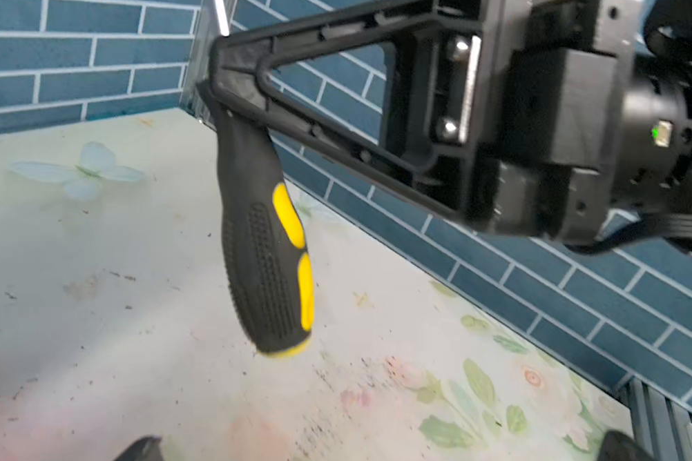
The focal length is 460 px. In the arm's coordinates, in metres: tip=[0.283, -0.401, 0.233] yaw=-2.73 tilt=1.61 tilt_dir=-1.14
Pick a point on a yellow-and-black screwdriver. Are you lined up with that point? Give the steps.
Yellow-and-black screwdriver: pixel (266, 260)
Where the gripper would land if lowered vertically: below the picture
Error right in the picture: about -0.034 m
Error up in the picture: about 0.033 m
Picture right, in the arm's axes = (cos(yaw), sin(yaw)) = (cos(-2.73), sin(-2.73)) = (-0.916, -0.400)
Picture up, in the arm's axes = (-sin(yaw), cos(yaw)) = (0.400, -0.916)
Move = error right * picture right + error up * picture up = -0.034 * (-0.916, -0.400) + 0.033 * (0.400, -0.916) = (0.044, -0.017) m
Goal = tip + move = (0.283, -0.401) + (0.044, -0.017) = (0.327, -0.418) m
Distance to move = sqrt(0.044^2 + (-0.017)^2) = 0.047 m
Lined up (within 0.02 m)? 0.047 >= 0.02, so no
